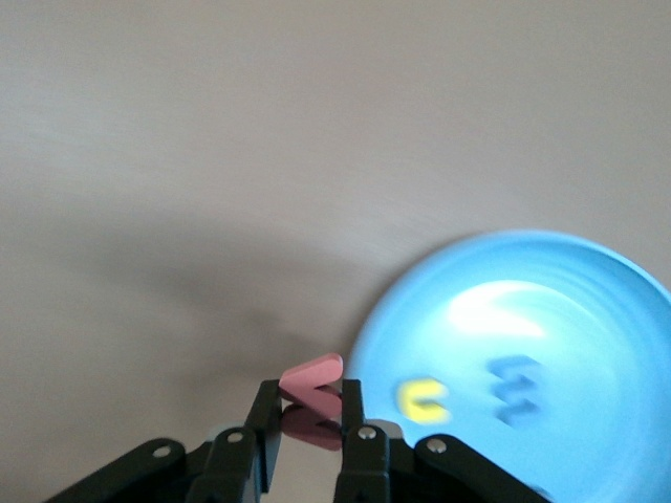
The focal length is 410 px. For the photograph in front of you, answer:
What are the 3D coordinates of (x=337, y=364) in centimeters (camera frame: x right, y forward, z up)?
(0.0, 14.1, -3.8)

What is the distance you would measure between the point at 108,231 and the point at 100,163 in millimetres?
41

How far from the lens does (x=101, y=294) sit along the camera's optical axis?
244mm

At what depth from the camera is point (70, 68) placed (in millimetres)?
246

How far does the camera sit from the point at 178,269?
24.4 centimetres

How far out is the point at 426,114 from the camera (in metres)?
0.243

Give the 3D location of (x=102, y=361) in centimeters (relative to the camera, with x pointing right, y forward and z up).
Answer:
(-14.2, 24.3, -6.5)

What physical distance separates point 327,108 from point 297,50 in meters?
0.040

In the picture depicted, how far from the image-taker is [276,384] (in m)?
0.153

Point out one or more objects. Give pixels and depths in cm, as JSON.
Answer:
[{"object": "blue letter", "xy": [514, 379], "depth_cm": 23.4}, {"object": "red letter", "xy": [310, 390], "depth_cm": 14.1}, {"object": "blue plate", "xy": [524, 314], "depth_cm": 23.7}, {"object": "yellow letter", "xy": [421, 401], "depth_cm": 23.5}]

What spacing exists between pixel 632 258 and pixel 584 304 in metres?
0.043

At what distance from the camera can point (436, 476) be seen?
0.101m

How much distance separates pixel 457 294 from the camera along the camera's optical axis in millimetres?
235

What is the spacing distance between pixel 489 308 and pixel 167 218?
7.83 inches

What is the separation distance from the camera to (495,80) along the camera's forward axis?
0.798 ft

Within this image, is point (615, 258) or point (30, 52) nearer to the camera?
point (615, 258)
